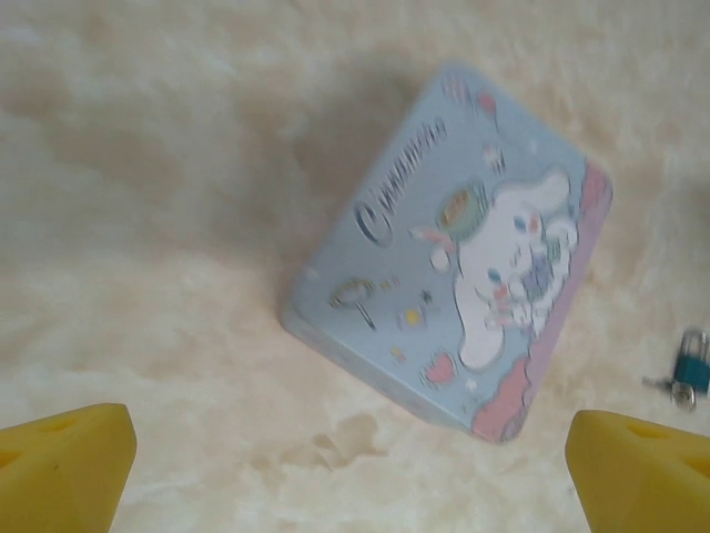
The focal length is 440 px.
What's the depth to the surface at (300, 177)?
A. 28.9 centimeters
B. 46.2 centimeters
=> A. 28.9 centimeters
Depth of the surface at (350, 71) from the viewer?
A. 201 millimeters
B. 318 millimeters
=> B. 318 millimeters
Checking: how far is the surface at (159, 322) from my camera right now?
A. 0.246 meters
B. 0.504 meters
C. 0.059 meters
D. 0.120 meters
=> A. 0.246 meters
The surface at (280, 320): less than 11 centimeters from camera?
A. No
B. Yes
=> A. No
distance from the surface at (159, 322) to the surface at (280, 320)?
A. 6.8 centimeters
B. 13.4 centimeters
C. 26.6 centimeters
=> A. 6.8 centimeters
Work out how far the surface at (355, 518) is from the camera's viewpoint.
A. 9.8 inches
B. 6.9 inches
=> A. 9.8 inches
